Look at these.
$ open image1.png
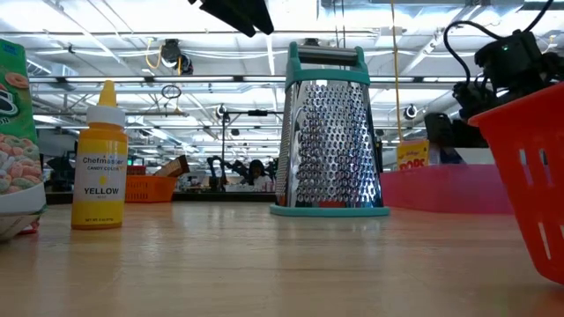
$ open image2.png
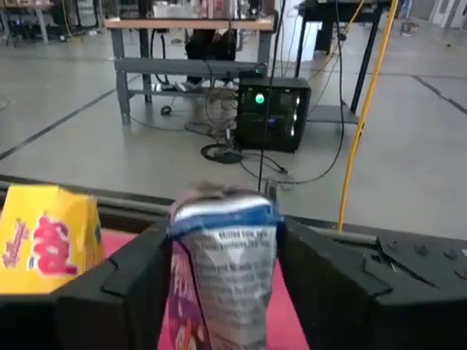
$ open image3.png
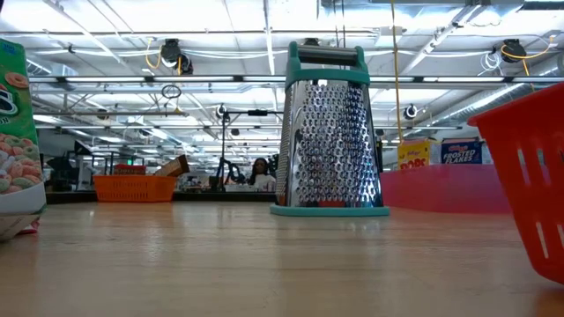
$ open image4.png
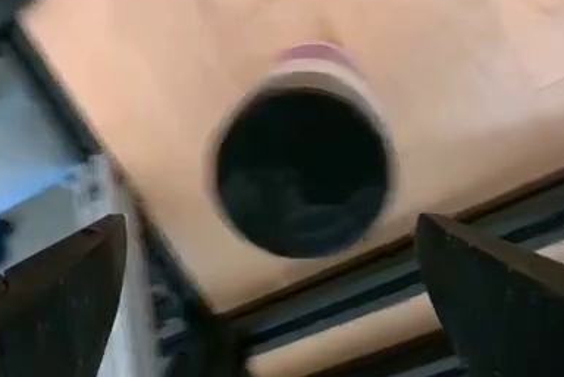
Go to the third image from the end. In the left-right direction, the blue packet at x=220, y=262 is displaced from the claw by 0.3 cm left.
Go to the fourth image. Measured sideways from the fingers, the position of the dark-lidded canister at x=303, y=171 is 1.0 cm right.
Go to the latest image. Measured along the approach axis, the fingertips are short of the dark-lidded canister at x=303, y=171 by 1.6 cm.
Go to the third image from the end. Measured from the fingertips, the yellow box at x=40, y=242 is 5.8 cm away.
